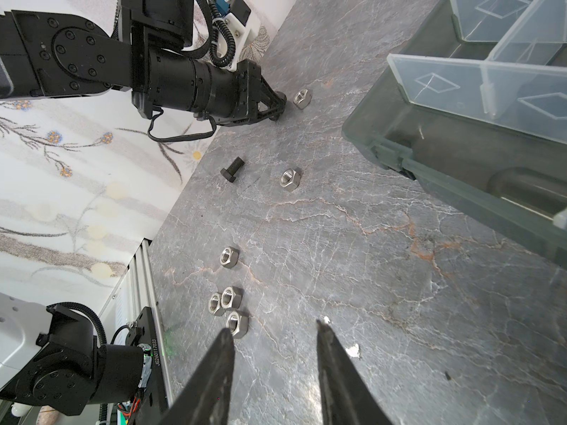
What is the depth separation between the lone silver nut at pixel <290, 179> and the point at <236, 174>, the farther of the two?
The point at <236, 174> is 4.7 in farther back.
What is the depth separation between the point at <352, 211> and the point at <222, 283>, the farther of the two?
The point at <222, 283> is 3.6 in farther back.
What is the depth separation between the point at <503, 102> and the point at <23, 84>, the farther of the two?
The point at <23, 84> is 1.2 in farther back.
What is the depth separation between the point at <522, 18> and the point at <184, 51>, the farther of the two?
The point at <184, 51> is 5.0 in farther back.
